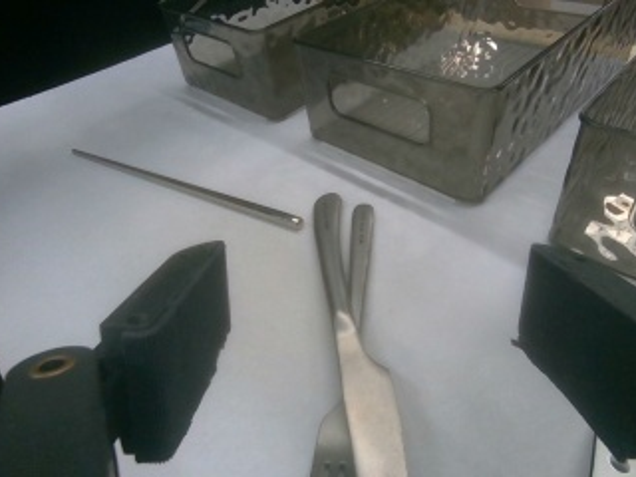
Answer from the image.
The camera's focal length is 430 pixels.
nearer item, the tweezers seen at <195, 191> vs pixel <102, 307>: pixel <102, 307>
depth reading for pixel <287, 72> (cm): 35.3
Distance (pixel <191, 446>, the tweezers seen at <195, 191>) (cm): 18.2
farther target (pixel <428, 20>, pixel <525, 78>): pixel <428, 20>
camera depth of pixel <438, 90> (cm): 22.8
pixel <191, 446> camera range (cm): 18.1
camera range to pixel <384, 326> (cm): 21.0
